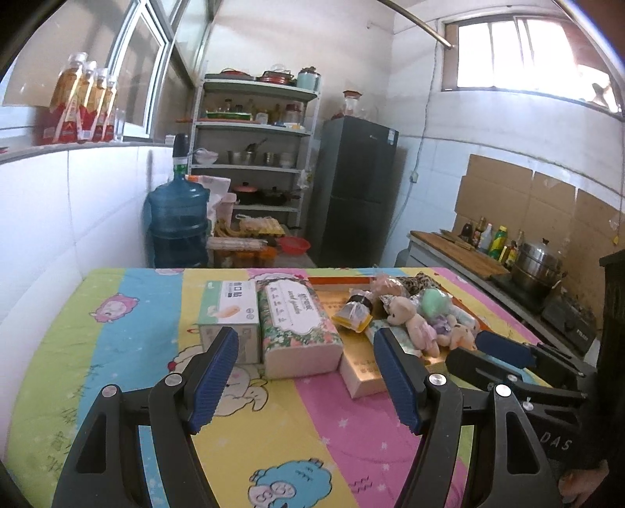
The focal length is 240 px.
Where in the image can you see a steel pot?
[537,269]

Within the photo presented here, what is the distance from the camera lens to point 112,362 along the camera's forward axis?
0.21 meters

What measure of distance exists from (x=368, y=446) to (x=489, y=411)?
0.18m

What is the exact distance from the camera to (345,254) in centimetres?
228.7

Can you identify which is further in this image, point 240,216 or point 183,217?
point 240,216

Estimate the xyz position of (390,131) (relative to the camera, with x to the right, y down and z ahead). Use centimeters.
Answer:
(71.1, -118.2, 177.4)

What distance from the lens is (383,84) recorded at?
2.10m

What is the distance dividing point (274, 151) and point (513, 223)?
2.10m

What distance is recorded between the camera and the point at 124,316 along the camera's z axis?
28.5cm

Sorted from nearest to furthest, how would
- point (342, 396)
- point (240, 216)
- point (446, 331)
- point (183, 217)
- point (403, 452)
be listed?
point (403, 452), point (342, 396), point (446, 331), point (183, 217), point (240, 216)

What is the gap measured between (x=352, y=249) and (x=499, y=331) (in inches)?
75.88

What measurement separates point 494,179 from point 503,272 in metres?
0.69

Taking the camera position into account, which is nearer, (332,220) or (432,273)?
(432,273)

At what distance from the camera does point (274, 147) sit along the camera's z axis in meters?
2.10

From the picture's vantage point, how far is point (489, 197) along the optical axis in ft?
4.15

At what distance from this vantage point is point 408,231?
2.11 m

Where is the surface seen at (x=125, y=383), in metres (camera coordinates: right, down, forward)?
(-0.207, 0.132, 0.191)

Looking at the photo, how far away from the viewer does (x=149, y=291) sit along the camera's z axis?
35.4 centimetres
